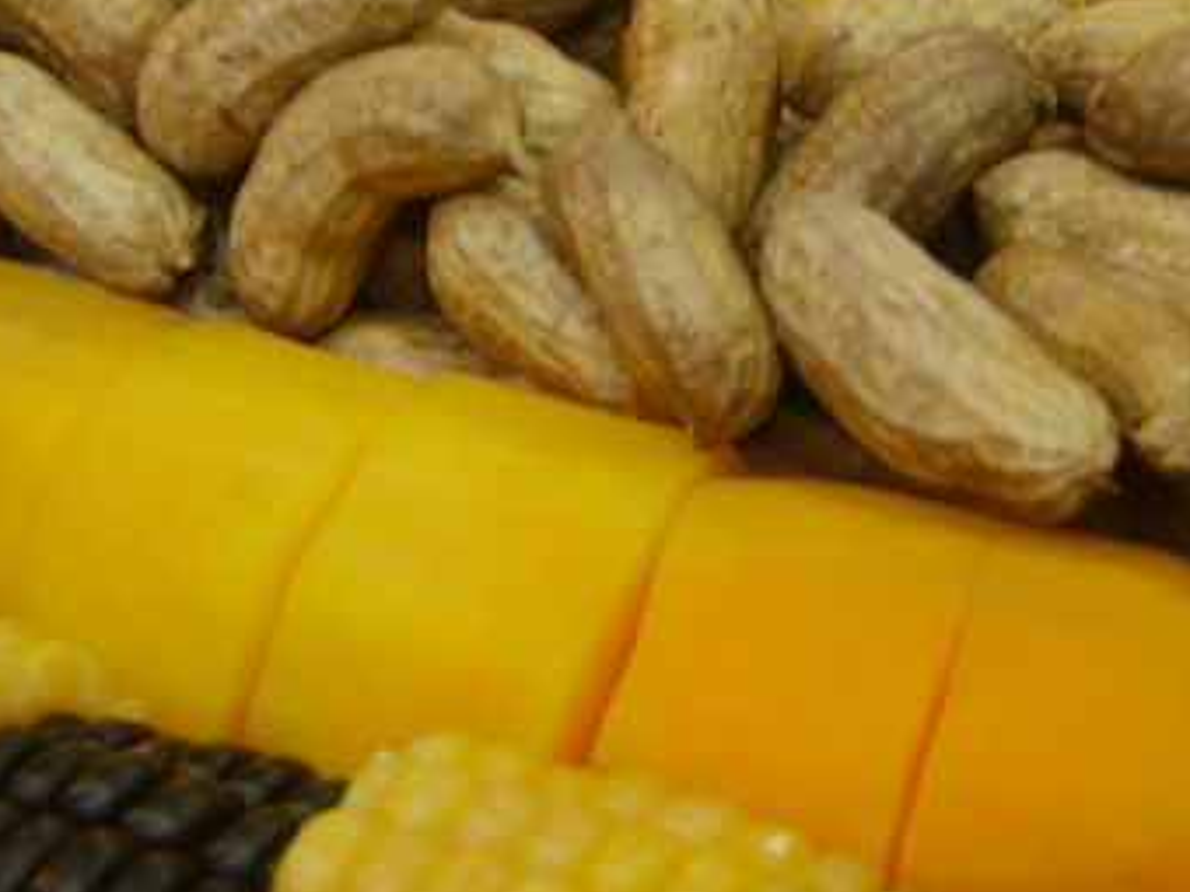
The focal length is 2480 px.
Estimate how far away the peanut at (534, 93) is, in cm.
28.2
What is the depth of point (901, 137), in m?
0.246
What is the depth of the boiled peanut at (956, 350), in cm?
24.6
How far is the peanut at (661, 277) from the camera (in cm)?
23.9
